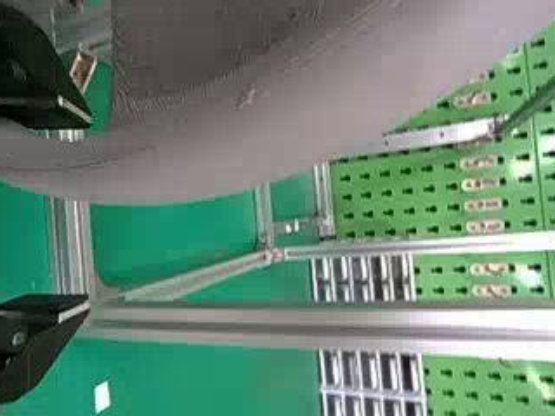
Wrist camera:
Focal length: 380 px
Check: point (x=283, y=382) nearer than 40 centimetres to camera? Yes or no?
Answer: No.
